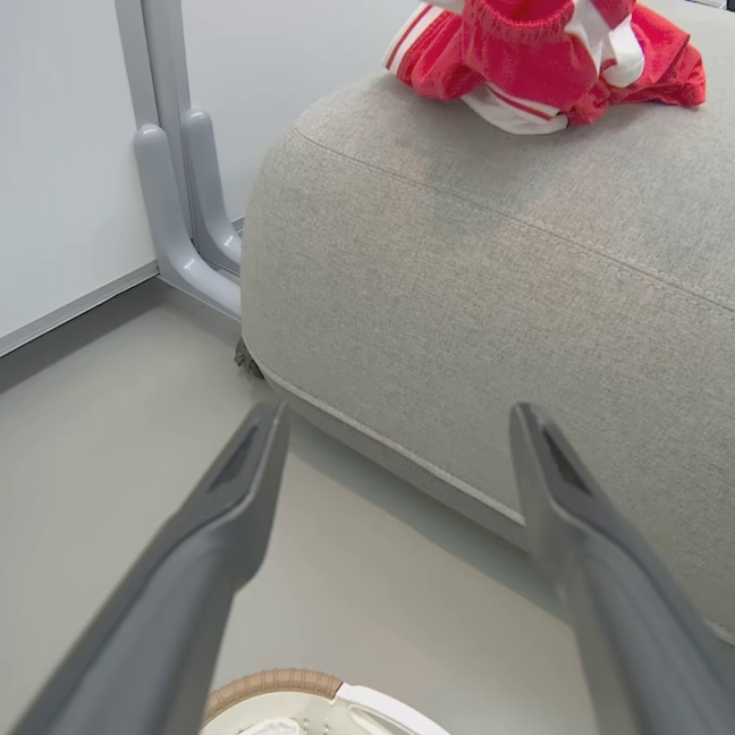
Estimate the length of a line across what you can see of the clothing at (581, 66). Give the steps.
Physical size ≈ 24.3 cm
Endpoints: (387, 66), (702, 66)
Size in the image = 702 − 387 = 315 px
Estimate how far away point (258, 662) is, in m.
0.44
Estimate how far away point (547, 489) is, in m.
0.09
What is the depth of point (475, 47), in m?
0.34
